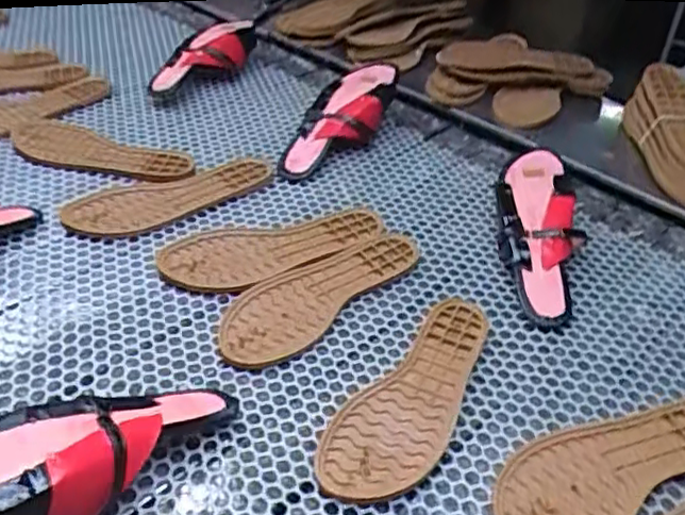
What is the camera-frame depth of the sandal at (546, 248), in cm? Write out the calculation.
Edges: (516, 156), (564, 322)
Real size parallel to the image plane ≈ 18.6 cm
Apparent size = √((564 - 516)² + (322 - 156)²) = 173 px
Focal length ≈ 670 px
Depth = focal length × real size / apparent size = 670 × 18.6 / 173 = 72.0 cm
